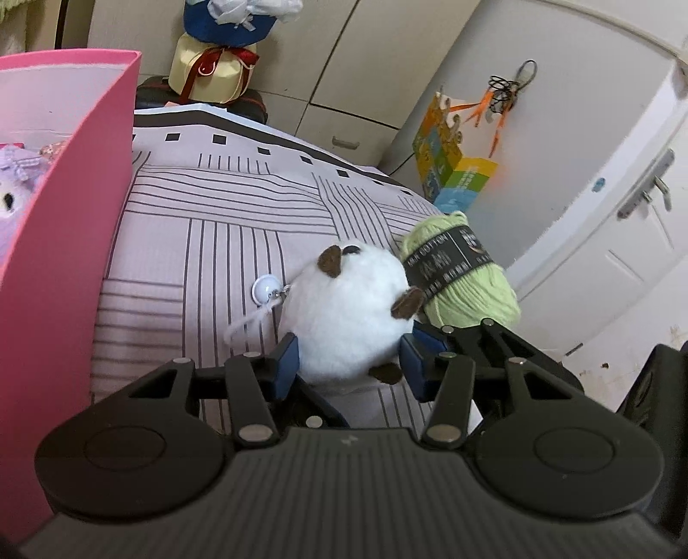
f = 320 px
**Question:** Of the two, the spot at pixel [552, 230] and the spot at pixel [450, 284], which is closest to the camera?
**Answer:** the spot at pixel [450, 284]

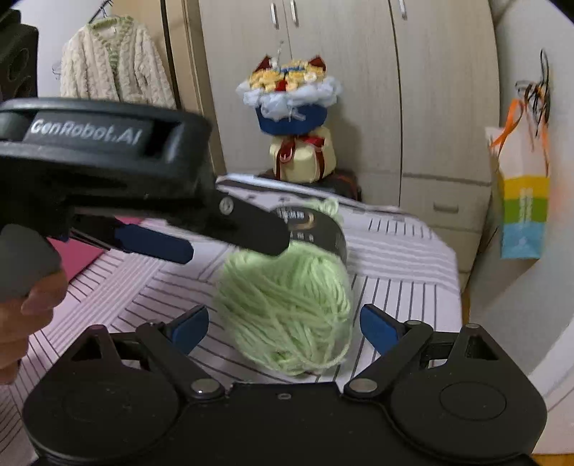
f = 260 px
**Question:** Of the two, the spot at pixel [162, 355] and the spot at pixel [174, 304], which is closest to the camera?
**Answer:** the spot at pixel [162, 355]

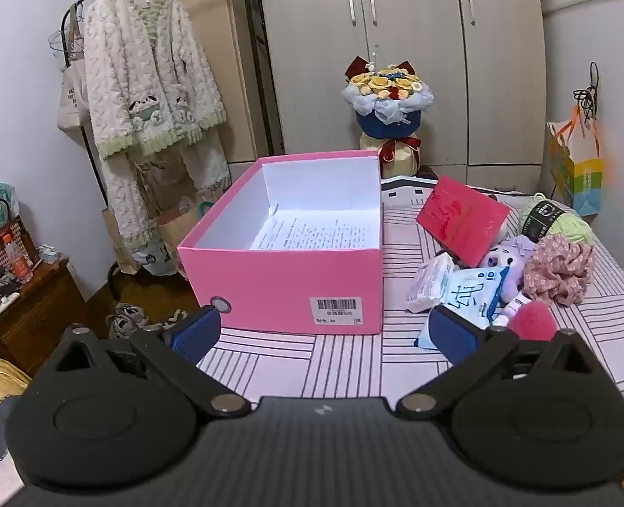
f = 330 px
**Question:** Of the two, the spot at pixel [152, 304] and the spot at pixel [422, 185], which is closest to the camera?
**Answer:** the spot at pixel [422, 185]

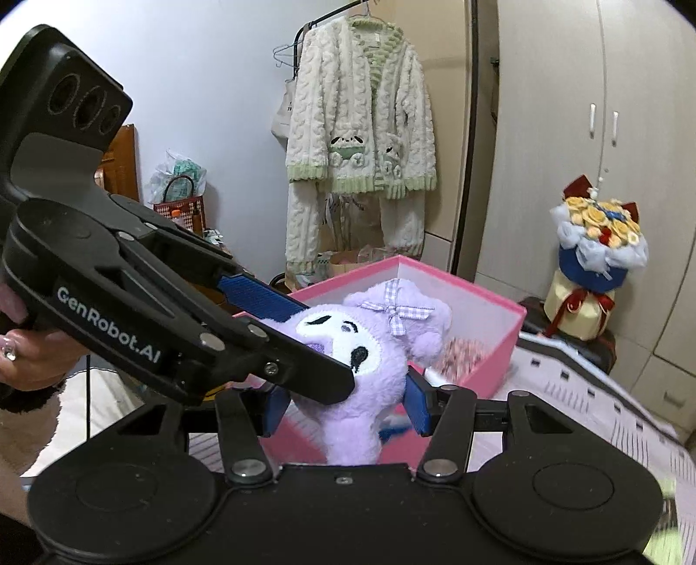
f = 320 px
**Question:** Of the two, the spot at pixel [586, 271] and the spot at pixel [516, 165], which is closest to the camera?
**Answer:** the spot at pixel [586, 271]

